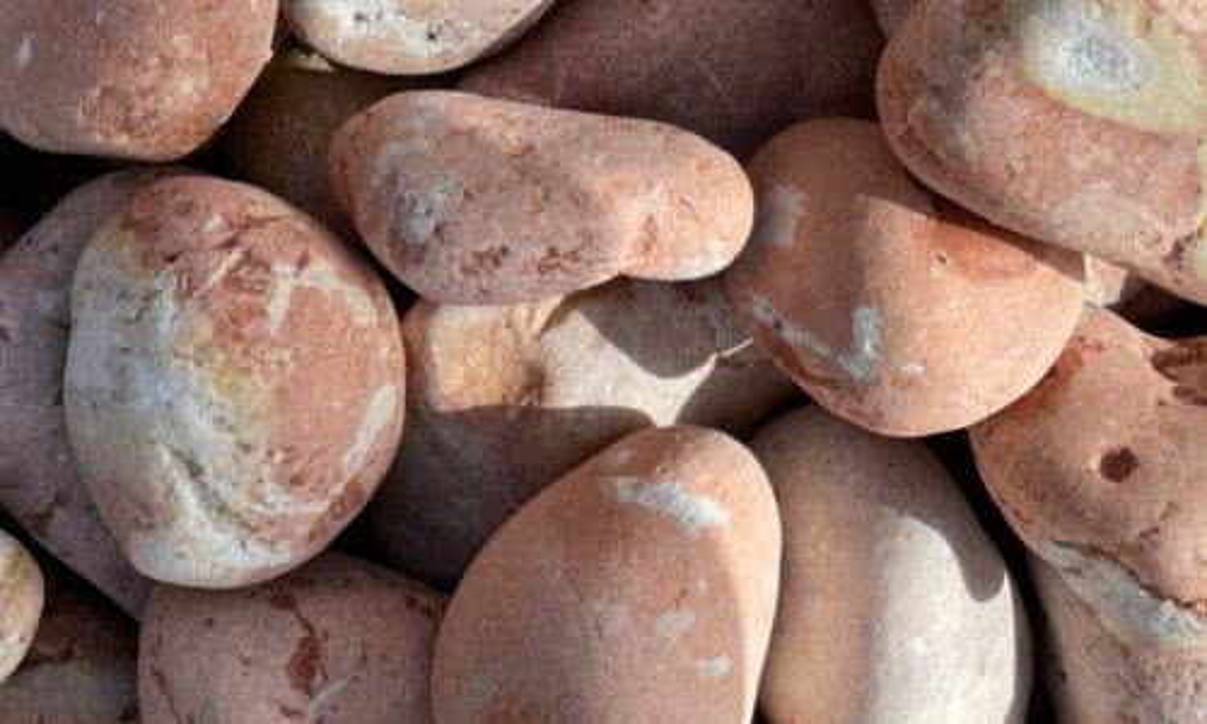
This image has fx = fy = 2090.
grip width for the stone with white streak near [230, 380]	0.067 m
